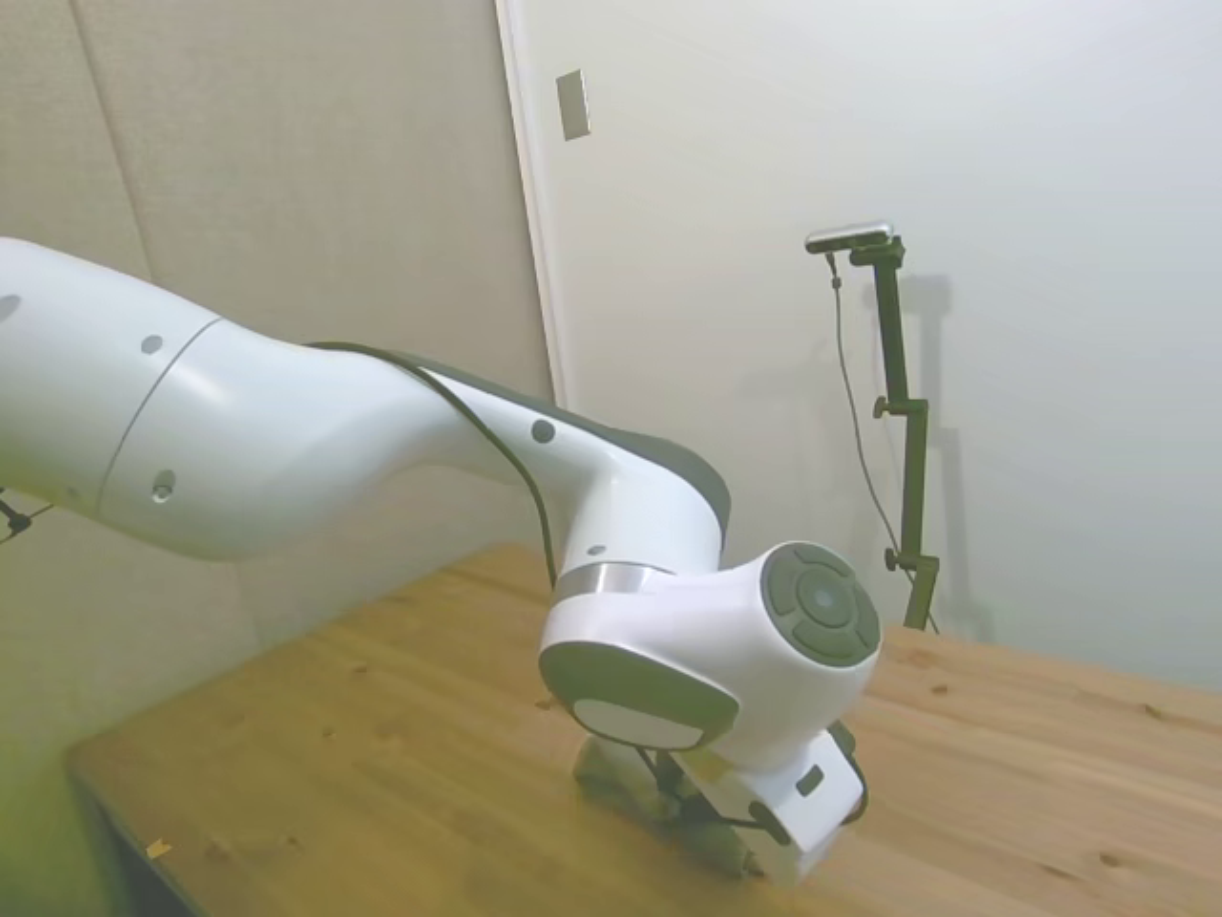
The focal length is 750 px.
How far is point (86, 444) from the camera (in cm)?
29.9
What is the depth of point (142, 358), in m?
0.306
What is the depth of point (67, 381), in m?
0.295
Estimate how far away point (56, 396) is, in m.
0.294
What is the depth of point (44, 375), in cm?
29.3
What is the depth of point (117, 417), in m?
0.300
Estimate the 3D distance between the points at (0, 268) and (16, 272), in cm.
0.5
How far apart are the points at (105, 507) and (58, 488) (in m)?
0.019
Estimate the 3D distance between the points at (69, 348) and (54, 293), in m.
0.027
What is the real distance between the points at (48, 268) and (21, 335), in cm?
3.6
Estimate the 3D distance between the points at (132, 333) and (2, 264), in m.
0.056
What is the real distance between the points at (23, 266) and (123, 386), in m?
0.066
